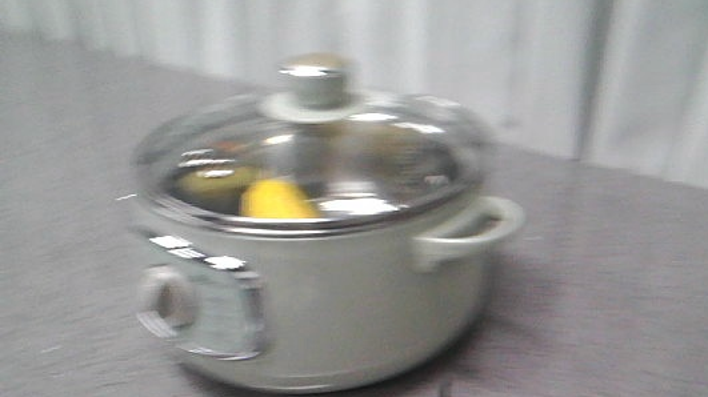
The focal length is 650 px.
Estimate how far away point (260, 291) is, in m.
0.38
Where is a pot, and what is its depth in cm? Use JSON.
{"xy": [318, 229], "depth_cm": 36.2}
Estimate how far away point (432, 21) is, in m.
0.79
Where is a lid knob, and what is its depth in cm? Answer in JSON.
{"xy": [315, 76], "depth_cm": 41.2}
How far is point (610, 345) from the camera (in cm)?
49.6
